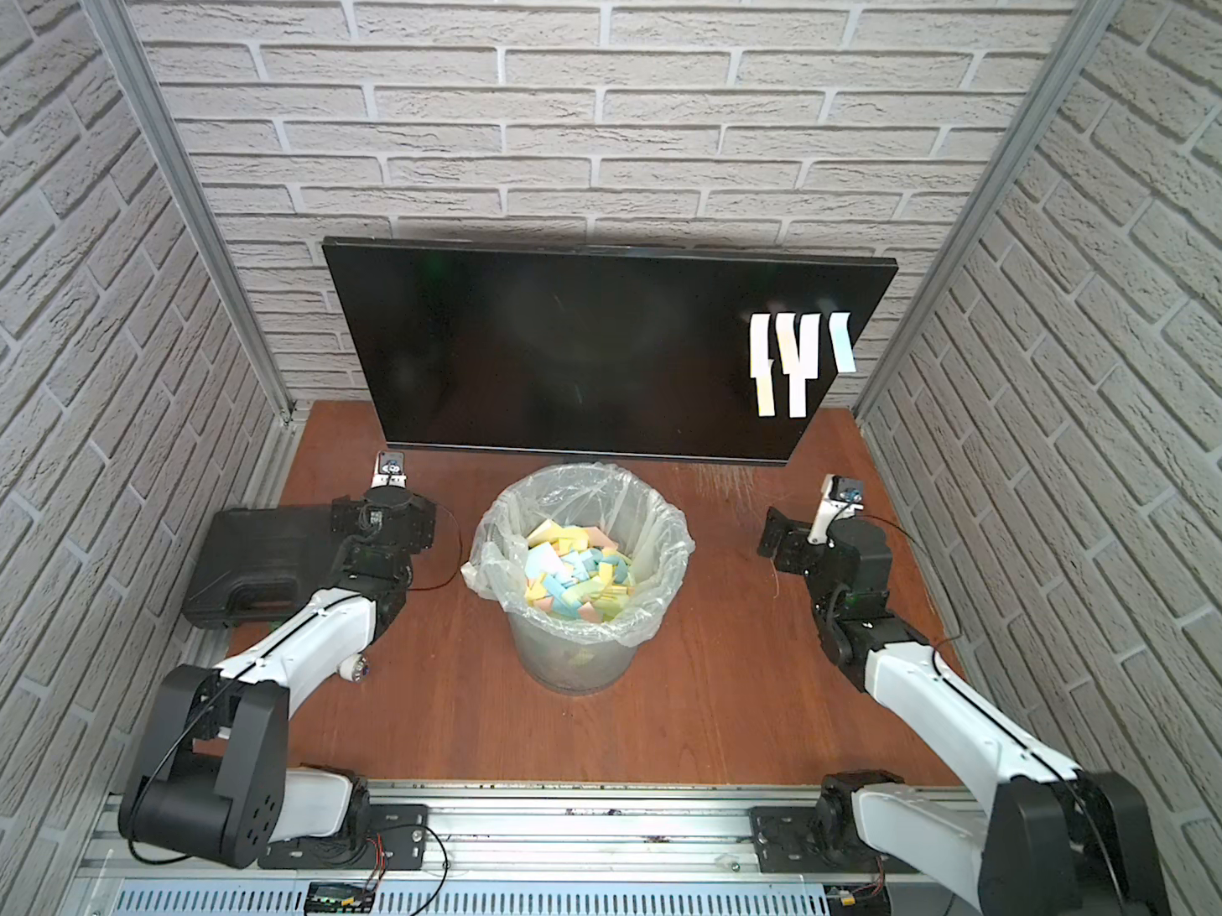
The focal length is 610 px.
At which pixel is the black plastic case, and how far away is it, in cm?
(252, 557), 93.2 cm
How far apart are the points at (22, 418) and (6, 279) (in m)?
0.139
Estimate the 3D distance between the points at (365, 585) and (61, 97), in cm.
64.6
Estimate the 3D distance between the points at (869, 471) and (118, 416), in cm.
121.0
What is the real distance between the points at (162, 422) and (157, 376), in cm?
6.6
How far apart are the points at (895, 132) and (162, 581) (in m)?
1.226
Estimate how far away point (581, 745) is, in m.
0.832
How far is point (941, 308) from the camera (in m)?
1.035
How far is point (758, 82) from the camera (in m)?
0.809
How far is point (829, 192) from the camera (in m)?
0.923
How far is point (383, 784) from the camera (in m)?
0.818
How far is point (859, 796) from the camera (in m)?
0.641
